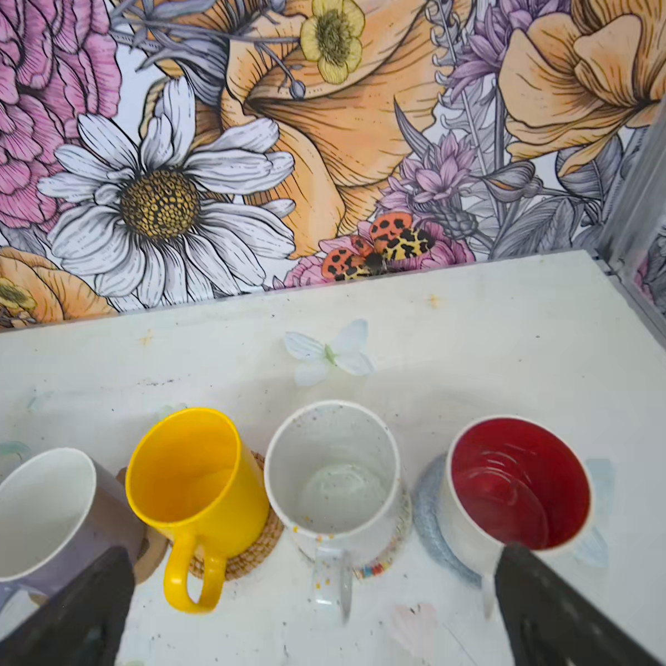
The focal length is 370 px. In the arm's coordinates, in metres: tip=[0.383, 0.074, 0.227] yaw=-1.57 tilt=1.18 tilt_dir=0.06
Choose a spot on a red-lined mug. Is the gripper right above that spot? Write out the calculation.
Red-lined mug: pixel (518, 485)
Where the gripper would land: (358, 649)
Offset right in the picture ~ 0.136 m
Offset up in the picture ~ 0.093 m
Picture right, in the arm's axes = (cos(yaw), sin(yaw)) = (cos(-1.57), sin(-1.57)) = (0.001, -1.000)
Picture up, in the arm's axes = (-sin(yaw), cos(yaw)) = (1.000, 0.001)
Move = offset right * picture right + offset up * picture up = 0.136 * (0.001, -1.000) + 0.093 * (1.000, 0.001) = (0.093, -0.136) m
Goal = tip + move = (0.383, 0.074) + (0.093, -0.136) = (0.476, -0.062) m
Distance to move = sqrt(0.093**2 + (-0.136)**2) = 0.165 m
Lined up (within 0.02 m)? 0.165 >= 0.02, so no
